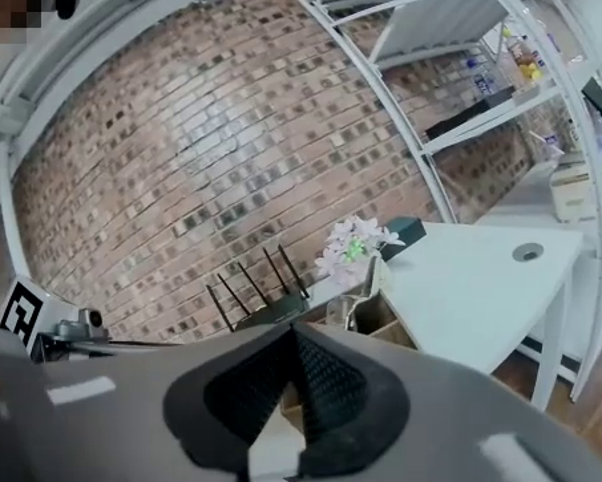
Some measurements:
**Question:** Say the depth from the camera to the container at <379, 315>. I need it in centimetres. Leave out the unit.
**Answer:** 30.4

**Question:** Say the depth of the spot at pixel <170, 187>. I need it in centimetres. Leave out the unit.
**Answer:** 70.8

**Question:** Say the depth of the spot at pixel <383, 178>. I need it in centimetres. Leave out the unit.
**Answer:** 74.0

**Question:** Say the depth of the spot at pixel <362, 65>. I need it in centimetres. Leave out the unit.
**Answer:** 62.9

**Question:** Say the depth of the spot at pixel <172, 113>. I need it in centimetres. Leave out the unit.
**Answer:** 66.8

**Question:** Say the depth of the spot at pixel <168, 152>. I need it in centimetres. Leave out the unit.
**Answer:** 68.9

